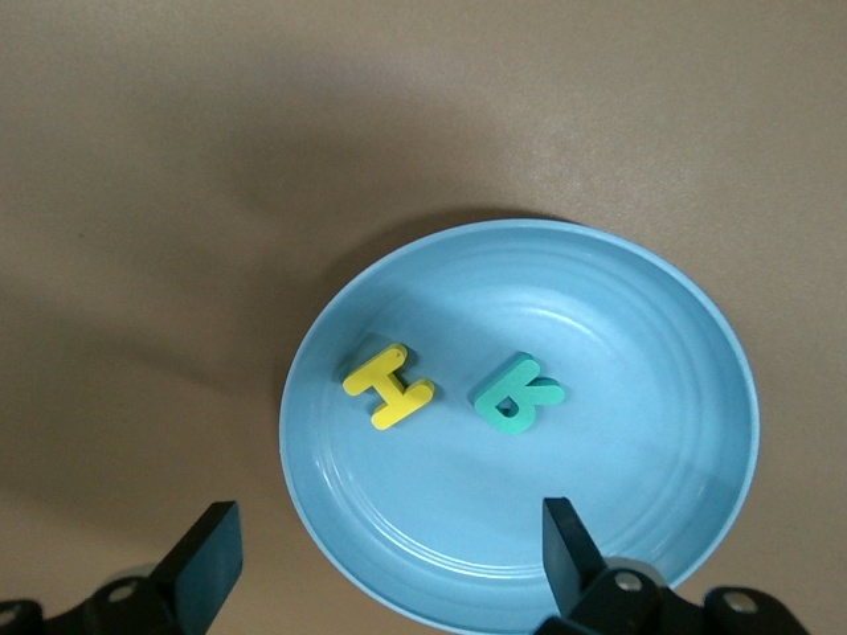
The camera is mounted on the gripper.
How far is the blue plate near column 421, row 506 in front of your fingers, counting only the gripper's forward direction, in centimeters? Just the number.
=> 7.8
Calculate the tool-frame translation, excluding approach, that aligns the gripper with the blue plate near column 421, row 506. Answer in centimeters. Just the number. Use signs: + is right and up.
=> (0.9, -3.9)
